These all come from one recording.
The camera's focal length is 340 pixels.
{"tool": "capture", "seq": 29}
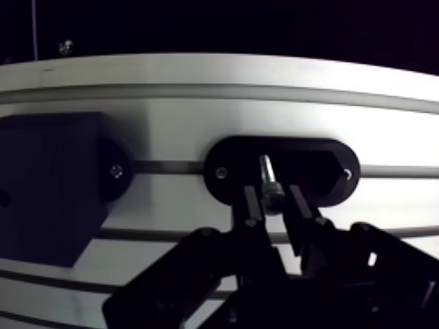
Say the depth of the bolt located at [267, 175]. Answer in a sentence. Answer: Looking through the camera, the bolt located at [267, 175] is about 186 mm away.
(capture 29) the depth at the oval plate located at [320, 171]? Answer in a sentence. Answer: In camera coordinates, the oval plate located at [320, 171] has a depth of 209 mm.
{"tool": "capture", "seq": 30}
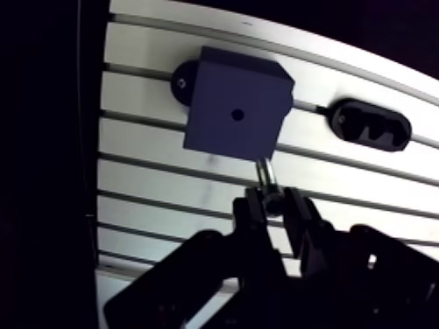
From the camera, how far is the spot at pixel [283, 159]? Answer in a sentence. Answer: The distance from the camera to the spot at pixel [283, 159] comes out to 360 mm.
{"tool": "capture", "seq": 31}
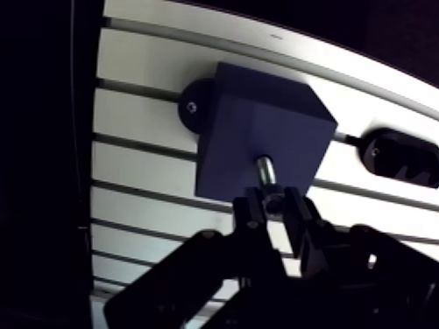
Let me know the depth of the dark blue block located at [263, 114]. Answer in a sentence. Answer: The distance from the camera to the dark blue block located at [263, 114] comes out to 193 mm.
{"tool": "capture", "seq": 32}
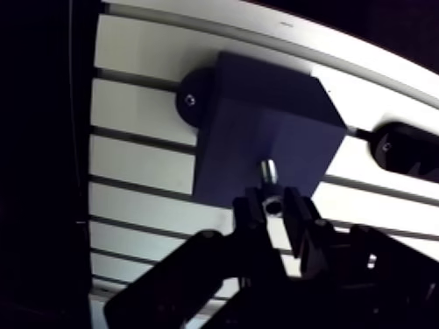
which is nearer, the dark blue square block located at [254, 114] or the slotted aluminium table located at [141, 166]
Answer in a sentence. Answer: Between the slotted aluminium table located at [141, 166] and the dark blue square block located at [254, 114], the nearer to the camera turns out to be the dark blue square block.
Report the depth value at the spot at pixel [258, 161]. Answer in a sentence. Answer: From the lens, the spot at pixel [258, 161] is about 193 mm away.
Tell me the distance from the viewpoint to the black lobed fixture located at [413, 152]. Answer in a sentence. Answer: The image puts the black lobed fixture located at [413, 152] at a depth of 246 mm.
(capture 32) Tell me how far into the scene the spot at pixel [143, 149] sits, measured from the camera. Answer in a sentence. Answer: In camera coordinates, the spot at pixel [143, 149] has a depth of 272 mm.
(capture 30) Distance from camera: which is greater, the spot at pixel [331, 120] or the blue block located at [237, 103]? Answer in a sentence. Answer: Seen from the camera, of the spot at pixel [331, 120] and the blue block located at [237, 103] the further one is the spot at pixel [331, 120].
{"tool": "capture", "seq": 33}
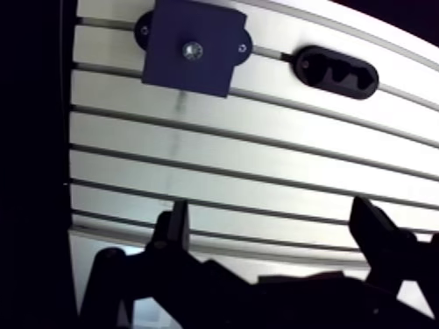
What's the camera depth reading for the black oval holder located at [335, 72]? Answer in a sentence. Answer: The distance from the camera to the black oval holder located at [335, 72] comes out to 318 mm.
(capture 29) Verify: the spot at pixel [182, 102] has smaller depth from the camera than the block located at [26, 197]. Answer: no
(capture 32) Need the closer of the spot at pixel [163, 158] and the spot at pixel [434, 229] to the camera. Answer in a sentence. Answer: The spot at pixel [163, 158] and the spot at pixel [434, 229] differ in depth, and the closer of them is the spot at pixel [163, 158].
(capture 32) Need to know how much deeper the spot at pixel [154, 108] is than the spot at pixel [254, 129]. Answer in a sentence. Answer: From the viewpoint, the spot at pixel [154, 108] is farther than the spot at pixel [254, 129] by approximately 71 mm.
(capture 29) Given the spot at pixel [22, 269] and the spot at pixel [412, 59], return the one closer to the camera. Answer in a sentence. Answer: Of the spot at pixel [22, 269] and the spot at pixel [412, 59], the lower depth value goes to the spot at pixel [412, 59].
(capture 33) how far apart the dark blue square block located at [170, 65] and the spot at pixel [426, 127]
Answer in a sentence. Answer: The distance from the dark blue square block located at [170, 65] to the spot at pixel [426, 127] is 339 mm.
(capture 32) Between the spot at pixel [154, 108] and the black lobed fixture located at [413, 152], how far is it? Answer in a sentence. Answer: The estimated distance from the spot at pixel [154, 108] to the black lobed fixture located at [413, 152] is 213 mm.
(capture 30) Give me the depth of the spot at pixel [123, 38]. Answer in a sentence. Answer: The spot at pixel [123, 38] is at a depth of 295 mm.
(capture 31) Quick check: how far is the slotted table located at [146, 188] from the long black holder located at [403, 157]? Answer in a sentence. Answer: A straight line from the slotted table located at [146, 188] to the long black holder located at [403, 157] would be 233 mm long.
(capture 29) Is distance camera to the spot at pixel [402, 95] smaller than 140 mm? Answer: no
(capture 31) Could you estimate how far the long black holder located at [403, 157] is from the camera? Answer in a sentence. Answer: The z-distance from the camera to the long black holder located at [403, 157] is 259 mm.
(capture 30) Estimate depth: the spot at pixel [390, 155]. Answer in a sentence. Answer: The estimated depth of the spot at pixel [390, 155] from the camera is 358 mm.
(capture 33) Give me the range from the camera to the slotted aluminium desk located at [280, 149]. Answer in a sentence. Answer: In camera coordinates, the slotted aluminium desk located at [280, 149] has a depth of 393 mm.
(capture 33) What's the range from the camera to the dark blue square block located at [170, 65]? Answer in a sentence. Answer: The z-distance from the camera to the dark blue square block located at [170, 65] is 268 mm.
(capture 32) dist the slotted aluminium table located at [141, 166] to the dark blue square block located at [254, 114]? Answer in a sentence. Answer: A straight line from the slotted aluminium table located at [141, 166] to the dark blue square block located at [254, 114] would be 138 mm long.
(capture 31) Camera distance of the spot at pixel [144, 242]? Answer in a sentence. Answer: The spot at pixel [144, 242] has a depth from the camera of 345 mm.
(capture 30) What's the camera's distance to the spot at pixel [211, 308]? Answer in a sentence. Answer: Relative to the camera, the spot at pixel [211, 308] sits at a depth of 464 mm.
